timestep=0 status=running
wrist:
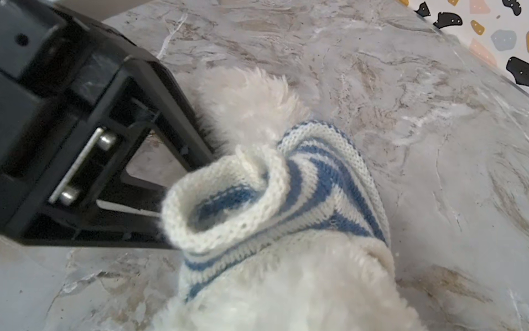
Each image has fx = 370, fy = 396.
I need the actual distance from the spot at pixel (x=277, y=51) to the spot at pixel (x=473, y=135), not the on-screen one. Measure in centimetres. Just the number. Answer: 27
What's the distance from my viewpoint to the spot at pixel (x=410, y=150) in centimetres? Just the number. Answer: 40
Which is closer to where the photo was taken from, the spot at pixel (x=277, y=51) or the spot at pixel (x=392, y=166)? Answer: spot at pixel (x=392, y=166)
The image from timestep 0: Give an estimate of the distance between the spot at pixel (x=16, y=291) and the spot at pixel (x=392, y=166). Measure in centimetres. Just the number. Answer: 33
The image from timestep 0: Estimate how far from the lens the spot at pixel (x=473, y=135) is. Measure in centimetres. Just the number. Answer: 42
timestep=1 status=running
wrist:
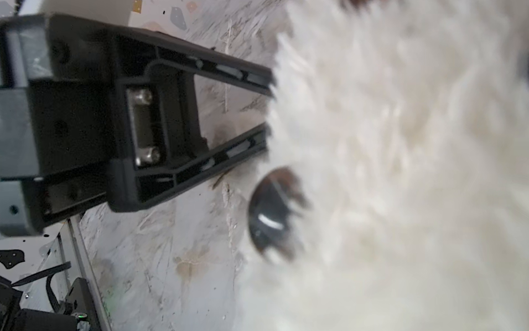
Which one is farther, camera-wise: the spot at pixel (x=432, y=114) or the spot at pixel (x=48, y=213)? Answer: spot at pixel (x=48, y=213)
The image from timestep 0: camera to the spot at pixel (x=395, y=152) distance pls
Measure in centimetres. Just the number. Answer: 40
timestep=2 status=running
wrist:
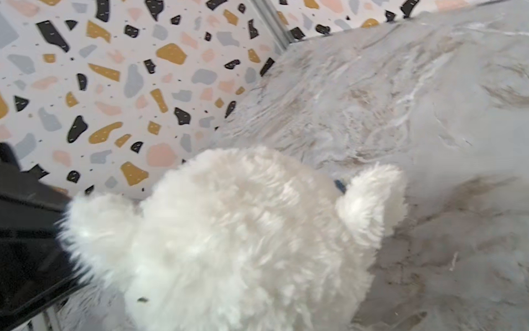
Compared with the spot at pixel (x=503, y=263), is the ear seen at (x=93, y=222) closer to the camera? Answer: yes
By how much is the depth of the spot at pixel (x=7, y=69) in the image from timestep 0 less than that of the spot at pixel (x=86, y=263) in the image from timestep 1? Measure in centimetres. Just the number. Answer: 44
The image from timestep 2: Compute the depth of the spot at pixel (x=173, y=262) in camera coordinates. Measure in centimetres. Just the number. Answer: 14
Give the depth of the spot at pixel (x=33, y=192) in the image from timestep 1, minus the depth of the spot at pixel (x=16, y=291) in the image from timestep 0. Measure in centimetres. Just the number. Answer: -16
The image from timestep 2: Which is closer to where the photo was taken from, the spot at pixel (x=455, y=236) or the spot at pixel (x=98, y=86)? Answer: spot at pixel (x=455, y=236)
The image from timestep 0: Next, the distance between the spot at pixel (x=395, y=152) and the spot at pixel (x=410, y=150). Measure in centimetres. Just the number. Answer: 2
